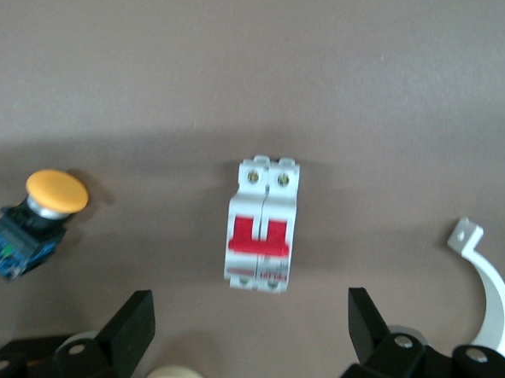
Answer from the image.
For alignment with the white curved clip, how should the TCP move across and up or down in its own frame? [millimeters] Return JSON. Positive means right and down. -> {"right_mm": 162, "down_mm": 57}
How much more forward travel do the fingers need to be level with the breaker at pixel column 264, row 205? [millimeters] Return JSON. -> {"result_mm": 26}
For the hand to aim right at the breaker at pixel column 264, row 205, up or down according to its camera? Return JSON. -> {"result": "up"}
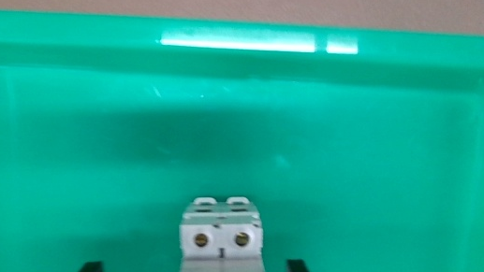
For alignment with the green tray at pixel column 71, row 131, how should the TCP move across and up or down in its own frame? [millimeters] Return JSON. Positive means right and down. -> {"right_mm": -70, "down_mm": -60}
How much more forward travel do the fingers need to be level with the green tray? [millimeters] Return JSON. -> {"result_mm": 43}
